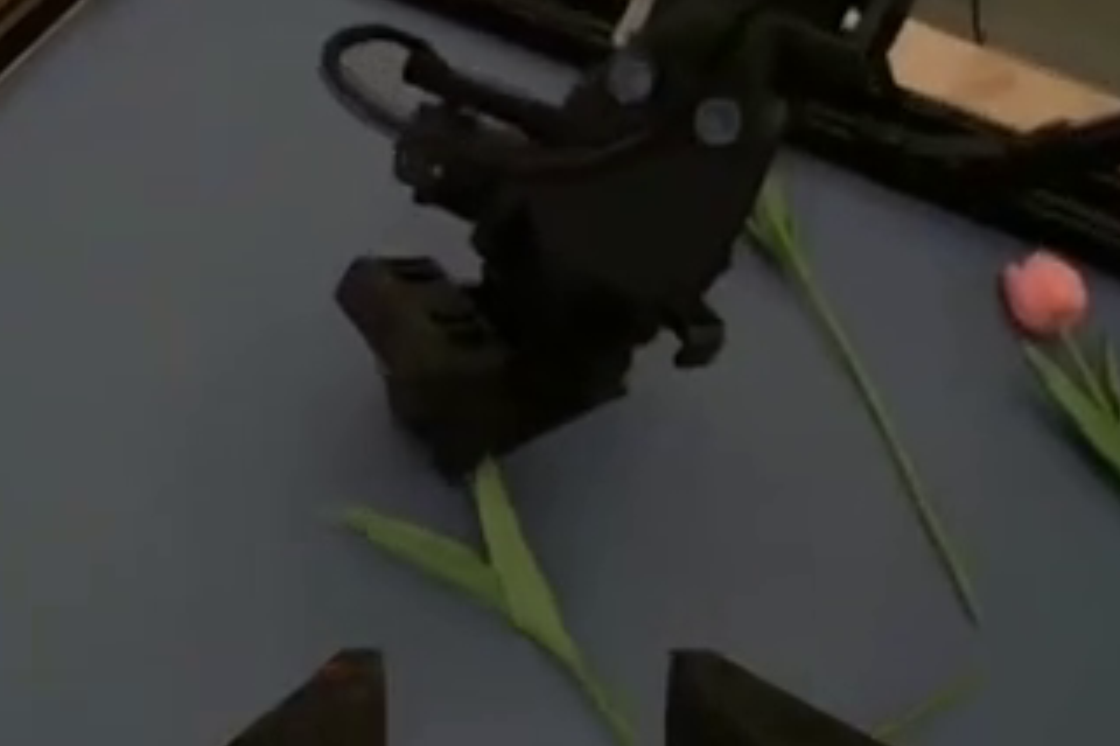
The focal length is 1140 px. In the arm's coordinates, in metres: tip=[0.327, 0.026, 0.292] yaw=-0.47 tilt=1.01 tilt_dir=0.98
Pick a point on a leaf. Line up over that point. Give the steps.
Leaf: at (411, 541)
Going straight down, the gripper lands: below the picture
Gap right in the picture ≈ 0.032 m
Gap up in the picture ≈ 0.217 m
Picture right, in the arm's axes = (cos(yaw), sin(yaw)) = (cos(-0.47), sin(-0.47)) = (0.892, -0.453)
Picture up, in the arm's axes = (-sin(yaw), cos(yaw)) = (0.453, 0.892)
Move = gap right × picture right + gap up × picture up = 0.032 × (0.892, -0.453) + 0.217 × (0.453, 0.892) = (0.127, 0.179) m
Goal = tip + move = (0.327, 0.026) + (0.127, 0.179) = (0.454, 0.205) m
Length of the move = √(0.127² + 0.179²) = 0.219 m
Lined up before moving (within 0.02 m)? 0.219 ≥ 0.02, so no
